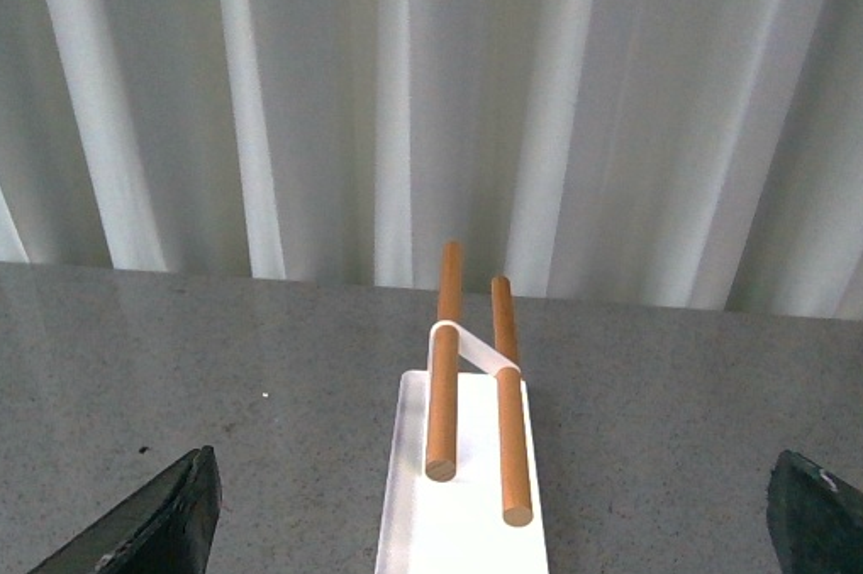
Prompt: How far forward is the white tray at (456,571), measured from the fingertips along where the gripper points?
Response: 0.21 m

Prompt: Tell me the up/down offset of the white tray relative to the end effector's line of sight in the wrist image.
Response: down: 0.27 m

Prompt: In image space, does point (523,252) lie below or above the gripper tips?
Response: above

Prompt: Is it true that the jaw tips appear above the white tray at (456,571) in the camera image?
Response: yes

